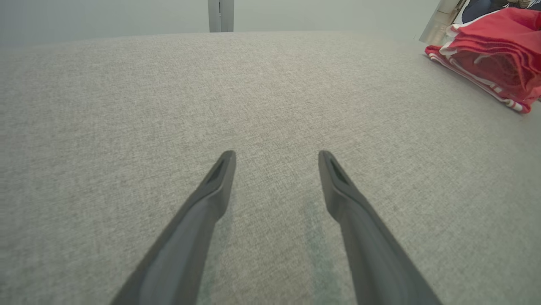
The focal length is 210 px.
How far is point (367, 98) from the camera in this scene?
21.3 centimetres

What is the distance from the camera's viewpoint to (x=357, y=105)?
7.92 inches

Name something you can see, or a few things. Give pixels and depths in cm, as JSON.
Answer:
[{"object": "garment", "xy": [490, 55], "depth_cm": 28.5}]

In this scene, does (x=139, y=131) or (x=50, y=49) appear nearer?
(x=139, y=131)

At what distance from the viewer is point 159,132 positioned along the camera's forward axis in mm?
139

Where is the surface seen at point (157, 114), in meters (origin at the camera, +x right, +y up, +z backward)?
(-0.084, 0.022, -0.150)

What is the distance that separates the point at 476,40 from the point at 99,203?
0.48 metres

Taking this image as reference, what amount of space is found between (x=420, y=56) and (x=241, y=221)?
44.3 centimetres

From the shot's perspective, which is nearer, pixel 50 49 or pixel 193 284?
pixel 193 284

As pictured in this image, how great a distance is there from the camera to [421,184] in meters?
0.15

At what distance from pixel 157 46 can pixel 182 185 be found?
0.21 meters

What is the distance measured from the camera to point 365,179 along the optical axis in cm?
14.1

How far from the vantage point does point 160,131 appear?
140 mm

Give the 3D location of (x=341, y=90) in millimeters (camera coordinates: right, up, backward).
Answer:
(74, 57, -216)

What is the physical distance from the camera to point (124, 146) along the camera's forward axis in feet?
0.42

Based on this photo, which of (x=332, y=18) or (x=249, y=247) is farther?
(x=332, y=18)

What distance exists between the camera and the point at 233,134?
14.8cm
